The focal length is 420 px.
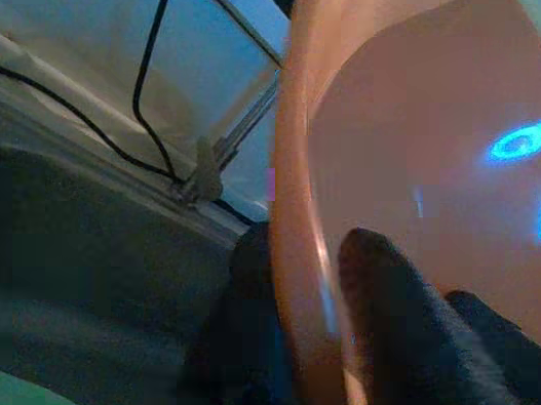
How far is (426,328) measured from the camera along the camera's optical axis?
63mm

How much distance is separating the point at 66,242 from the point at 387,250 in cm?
38.6

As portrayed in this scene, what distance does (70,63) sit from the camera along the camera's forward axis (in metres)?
0.418

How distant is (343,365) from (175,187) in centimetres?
44.1

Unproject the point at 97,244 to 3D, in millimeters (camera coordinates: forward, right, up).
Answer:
(419, -173, -43)

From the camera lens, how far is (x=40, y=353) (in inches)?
15.60

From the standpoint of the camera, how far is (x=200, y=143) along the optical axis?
0.439 metres

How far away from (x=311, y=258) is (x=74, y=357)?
0.440 meters

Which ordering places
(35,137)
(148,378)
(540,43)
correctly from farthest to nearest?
(148,378) → (35,137) → (540,43)

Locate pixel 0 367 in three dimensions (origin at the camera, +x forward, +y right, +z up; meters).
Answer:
(0.357, -0.232, -0.142)

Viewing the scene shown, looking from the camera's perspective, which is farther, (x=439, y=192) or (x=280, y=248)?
(x=439, y=192)

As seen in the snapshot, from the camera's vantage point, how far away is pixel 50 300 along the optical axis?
1.361 feet

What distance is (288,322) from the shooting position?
2.41 inches

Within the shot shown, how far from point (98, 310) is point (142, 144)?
0.189m

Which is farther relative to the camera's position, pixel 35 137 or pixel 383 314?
pixel 35 137

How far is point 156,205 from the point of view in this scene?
0.440 metres

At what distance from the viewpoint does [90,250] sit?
1.373 ft

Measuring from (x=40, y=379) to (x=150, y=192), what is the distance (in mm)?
203

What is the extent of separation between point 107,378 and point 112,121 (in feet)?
0.893

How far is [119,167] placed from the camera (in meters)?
0.439

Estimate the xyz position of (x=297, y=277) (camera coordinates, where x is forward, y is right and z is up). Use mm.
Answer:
(61, 4, -11)

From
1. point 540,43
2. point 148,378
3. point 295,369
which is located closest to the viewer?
point 295,369
